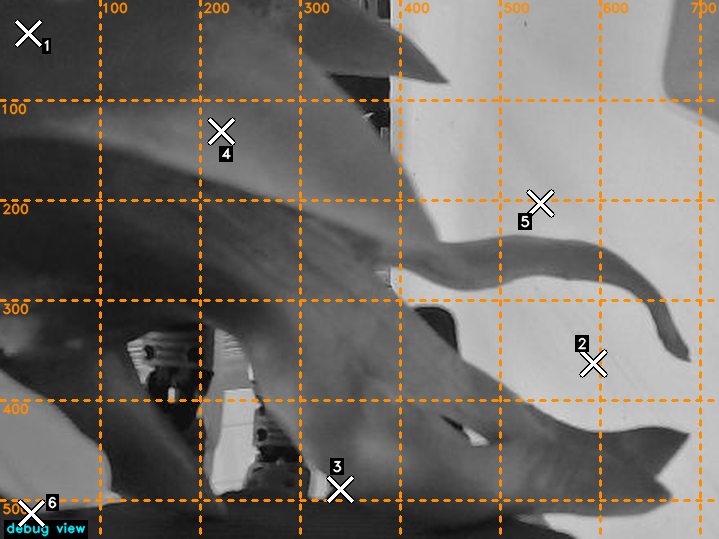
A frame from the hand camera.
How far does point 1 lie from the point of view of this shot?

About 3 in.

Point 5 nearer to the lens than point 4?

No.

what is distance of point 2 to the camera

About 23 in.

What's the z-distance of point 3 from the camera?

About 5 in.

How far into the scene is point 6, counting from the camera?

About 3 in.

